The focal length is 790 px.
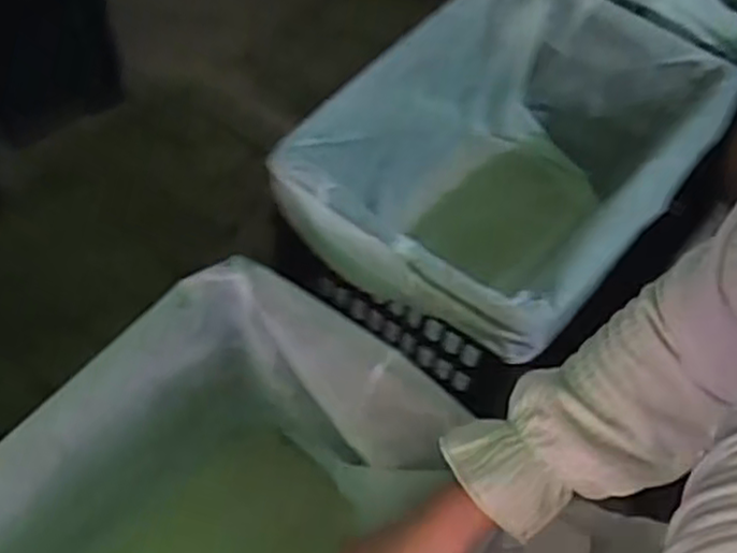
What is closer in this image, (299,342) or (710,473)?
(710,473)

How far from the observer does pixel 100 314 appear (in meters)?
1.501

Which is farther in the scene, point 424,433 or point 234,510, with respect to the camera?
point 234,510

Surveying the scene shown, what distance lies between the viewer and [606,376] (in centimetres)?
47.0

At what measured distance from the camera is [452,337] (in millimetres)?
775

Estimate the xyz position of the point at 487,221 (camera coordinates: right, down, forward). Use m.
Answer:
(0.154, -0.071, 1.041)

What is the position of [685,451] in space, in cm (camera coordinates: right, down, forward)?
(18.7, 10.4, 47.4)

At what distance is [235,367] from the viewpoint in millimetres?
754

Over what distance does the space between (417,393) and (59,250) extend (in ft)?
4.117

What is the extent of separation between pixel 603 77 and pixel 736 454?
2.593 feet

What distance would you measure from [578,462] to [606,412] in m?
0.034

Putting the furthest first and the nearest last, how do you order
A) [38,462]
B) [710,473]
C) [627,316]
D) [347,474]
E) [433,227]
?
1. [433,227]
2. [347,474]
3. [38,462]
4. [627,316]
5. [710,473]

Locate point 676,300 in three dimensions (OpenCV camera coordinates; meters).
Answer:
(0.173, 0.014, 0.454)

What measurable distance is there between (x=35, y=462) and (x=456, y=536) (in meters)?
0.311

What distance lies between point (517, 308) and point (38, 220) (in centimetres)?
134.2

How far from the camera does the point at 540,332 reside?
2.253 feet

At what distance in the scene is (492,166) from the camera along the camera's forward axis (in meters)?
1.039

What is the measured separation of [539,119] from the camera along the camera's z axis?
105.0cm

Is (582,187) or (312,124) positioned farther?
(582,187)

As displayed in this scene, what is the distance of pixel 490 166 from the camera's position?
1.027m

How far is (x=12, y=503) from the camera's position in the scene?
0.563m

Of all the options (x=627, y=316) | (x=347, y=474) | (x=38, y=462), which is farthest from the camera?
(x=347, y=474)

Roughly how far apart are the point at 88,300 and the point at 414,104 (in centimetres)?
86.1
